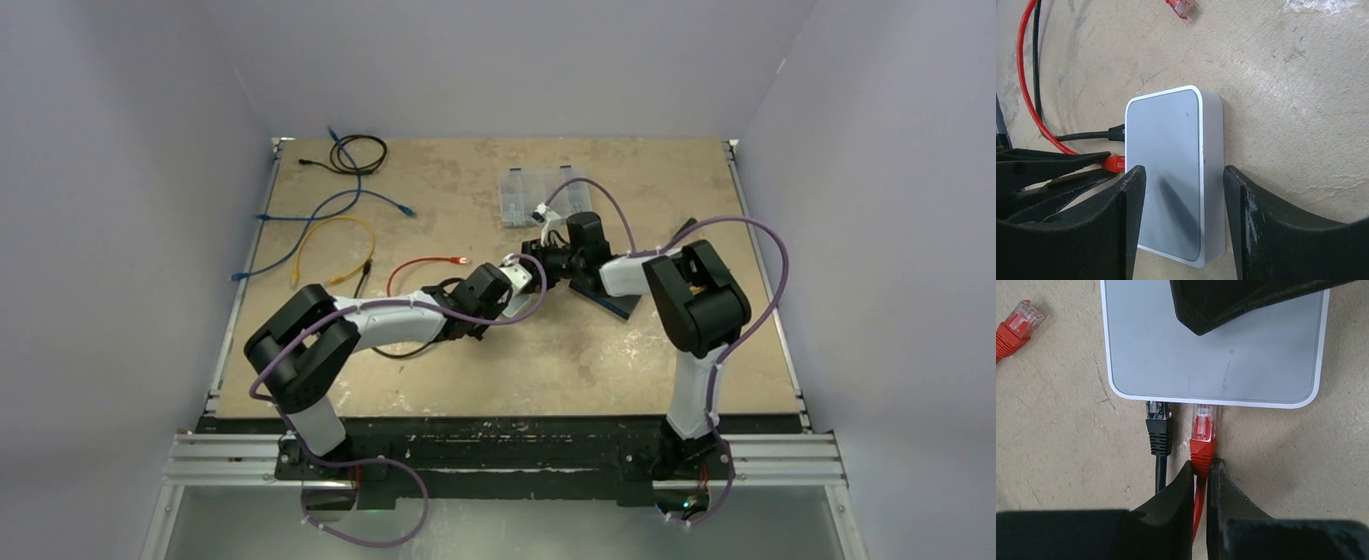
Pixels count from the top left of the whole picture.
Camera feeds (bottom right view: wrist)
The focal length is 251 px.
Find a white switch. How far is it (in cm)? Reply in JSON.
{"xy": [1214, 356], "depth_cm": 11.4}
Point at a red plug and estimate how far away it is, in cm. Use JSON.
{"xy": [1204, 429], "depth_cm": 13.4}
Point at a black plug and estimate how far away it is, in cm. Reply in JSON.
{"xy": [1159, 426], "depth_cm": 13.8}
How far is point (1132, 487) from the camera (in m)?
0.170
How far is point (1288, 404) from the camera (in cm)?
11.4
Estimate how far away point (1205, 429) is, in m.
0.134
